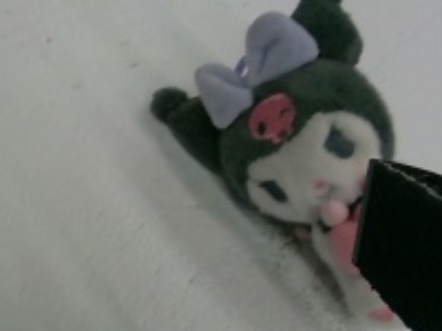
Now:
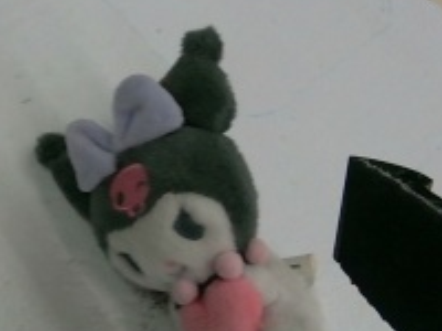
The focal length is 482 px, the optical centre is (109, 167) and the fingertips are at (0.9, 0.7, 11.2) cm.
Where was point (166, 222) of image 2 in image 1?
[318, 141]
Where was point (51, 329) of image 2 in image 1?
[189, 268]
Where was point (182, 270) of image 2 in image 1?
[331, 191]
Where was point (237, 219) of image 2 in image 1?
[383, 138]
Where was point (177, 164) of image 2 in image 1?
[323, 86]
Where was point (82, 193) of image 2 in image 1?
[215, 132]
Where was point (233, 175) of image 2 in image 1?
[374, 98]
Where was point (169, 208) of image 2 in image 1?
[320, 127]
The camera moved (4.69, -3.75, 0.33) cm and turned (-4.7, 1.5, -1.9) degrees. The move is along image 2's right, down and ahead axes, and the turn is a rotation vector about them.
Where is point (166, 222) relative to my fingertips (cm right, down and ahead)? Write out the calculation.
Same point in image 1: (318, 141)
Lens distortion: small
With the camera's turn undone = (318, 141) rotated by (4.7, -1.5, 1.9) degrees = (306, 108)
Shift in x = 306 − 166 = 140 px
Pixels from centre = 306 − 109 = 197 px
Depth = (focal length × move right − pixels from centre × move ahead) / shift = (482 × 4.69 − 197 × 0.33) / 140 = (2260.58 − 65.01) / 140 = 2195.57 / 140 = 15.7 cm
Right of the camera = (x − centre x) × depth / focal length = (166 − 109) × 15.7 / 482 = 1.9 cm
Down from the camera = (y − centre y) × depth / focal length = (222 − 167) × 15.7 / 482 = 1.8 cm
Offset = (right, down, depth) − fingertips = (1.9, 1.8, 15.7) − (0.9, 0.7, 11.2) = (1.0, 1.1, 4.5) cm
Is that point where the fingertips would close? no
